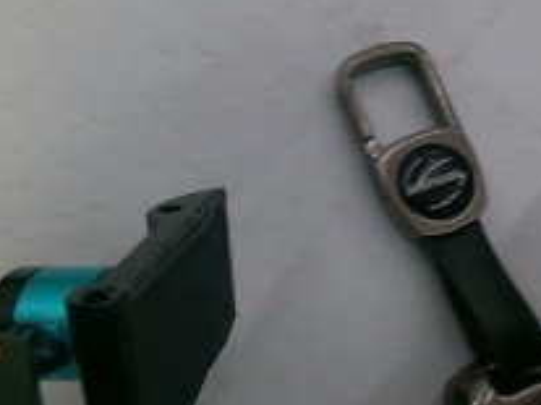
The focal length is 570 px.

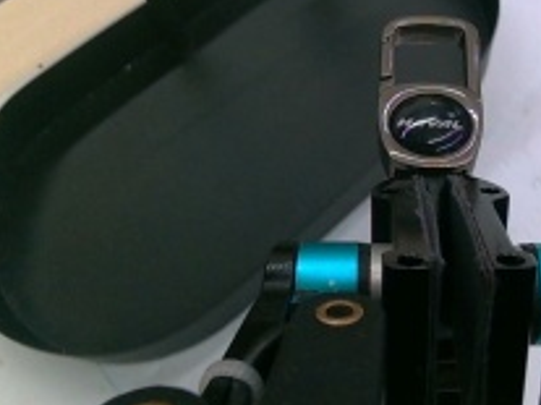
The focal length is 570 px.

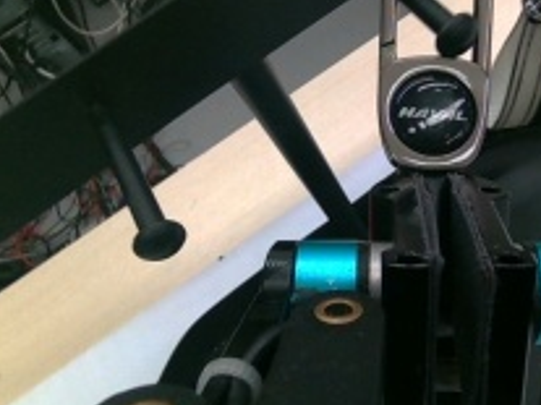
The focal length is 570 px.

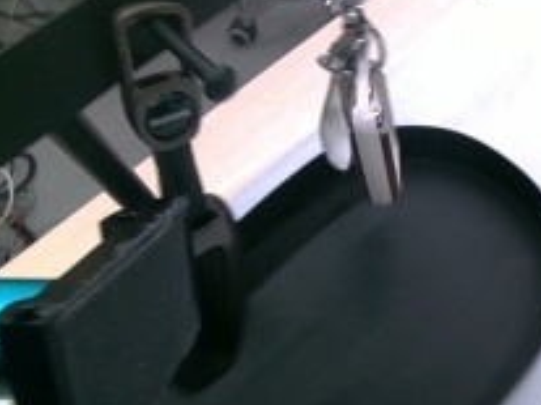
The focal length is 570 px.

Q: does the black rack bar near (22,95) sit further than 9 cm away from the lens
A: Yes.
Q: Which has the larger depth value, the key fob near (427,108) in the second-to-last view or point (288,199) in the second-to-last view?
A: point (288,199) in the second-to-last view
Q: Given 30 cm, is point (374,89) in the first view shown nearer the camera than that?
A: Yes.
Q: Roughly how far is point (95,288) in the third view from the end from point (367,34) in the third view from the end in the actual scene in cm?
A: 19.4
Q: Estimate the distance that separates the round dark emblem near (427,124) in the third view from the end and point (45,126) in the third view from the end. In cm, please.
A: 25.1
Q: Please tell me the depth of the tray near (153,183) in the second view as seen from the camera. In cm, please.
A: 30.6
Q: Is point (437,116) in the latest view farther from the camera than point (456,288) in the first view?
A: Yes.
